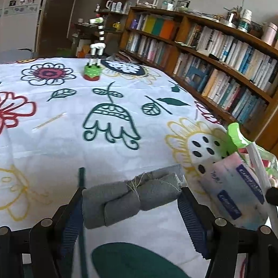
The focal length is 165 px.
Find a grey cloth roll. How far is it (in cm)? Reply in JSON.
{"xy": [131, 202], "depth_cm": 10.8}
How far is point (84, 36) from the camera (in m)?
2.217
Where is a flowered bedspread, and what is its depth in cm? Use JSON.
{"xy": [54, 145], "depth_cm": 20.9}
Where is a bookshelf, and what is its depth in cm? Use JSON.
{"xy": [227, 65], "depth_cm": 82.0}
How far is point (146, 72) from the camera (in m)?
0.531
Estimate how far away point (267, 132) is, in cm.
81.0
